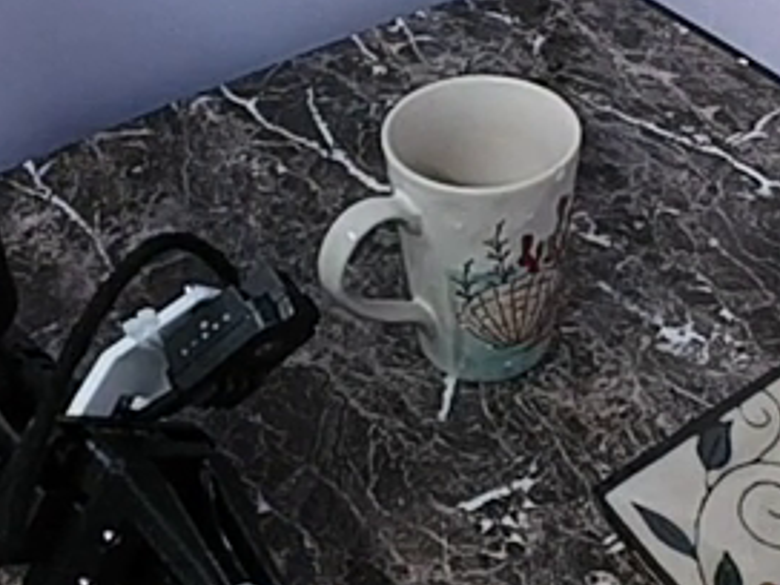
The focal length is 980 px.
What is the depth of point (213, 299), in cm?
33.3
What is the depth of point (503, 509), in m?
0.46
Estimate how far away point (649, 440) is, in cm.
48.1
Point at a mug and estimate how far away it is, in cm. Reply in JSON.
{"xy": [480, 150], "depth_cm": 48.8}
